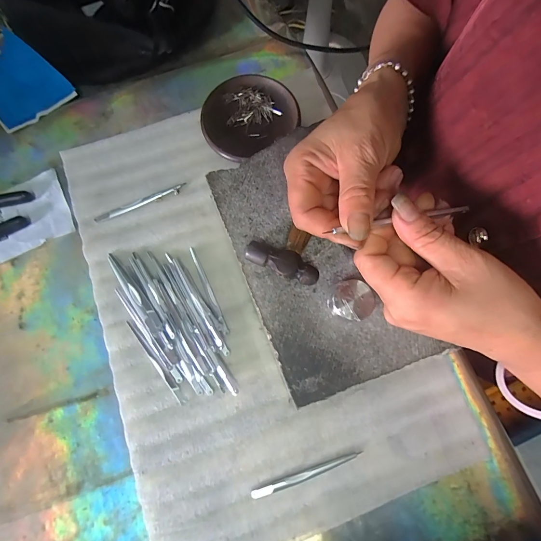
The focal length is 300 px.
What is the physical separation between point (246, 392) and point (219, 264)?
0.441ft

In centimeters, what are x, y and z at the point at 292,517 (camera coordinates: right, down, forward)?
(2.0, 22.5, 27.6)

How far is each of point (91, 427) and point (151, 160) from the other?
0.294 metres

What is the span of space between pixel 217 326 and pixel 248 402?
0.081m

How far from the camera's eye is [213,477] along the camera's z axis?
0.283m

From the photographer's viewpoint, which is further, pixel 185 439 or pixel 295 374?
pixel 185 439

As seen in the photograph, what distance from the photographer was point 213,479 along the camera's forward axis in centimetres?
28.3

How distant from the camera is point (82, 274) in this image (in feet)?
1.083

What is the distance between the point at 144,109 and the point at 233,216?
21.1 cm

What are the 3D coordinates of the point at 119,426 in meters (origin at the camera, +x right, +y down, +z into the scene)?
(-0.147, 0.152, 0.295)

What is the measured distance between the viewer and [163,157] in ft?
1.191

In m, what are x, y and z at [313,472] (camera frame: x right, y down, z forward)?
(0.040, 0.190, 0.284)

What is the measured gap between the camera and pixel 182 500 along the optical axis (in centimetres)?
27.8

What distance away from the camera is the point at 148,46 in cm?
37.1

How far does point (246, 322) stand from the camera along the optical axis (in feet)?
1.038

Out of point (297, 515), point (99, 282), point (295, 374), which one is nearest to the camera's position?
point (295, 374)

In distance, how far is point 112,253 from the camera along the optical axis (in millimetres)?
331

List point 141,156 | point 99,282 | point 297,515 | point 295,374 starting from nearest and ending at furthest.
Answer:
point 295,374 < point 297,515 < point 99,282 < point 141,156

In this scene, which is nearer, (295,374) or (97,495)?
(295,374)

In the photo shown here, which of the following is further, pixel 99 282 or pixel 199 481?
pixel 99 282

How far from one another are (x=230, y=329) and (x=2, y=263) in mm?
265

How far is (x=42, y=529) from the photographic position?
0.276m
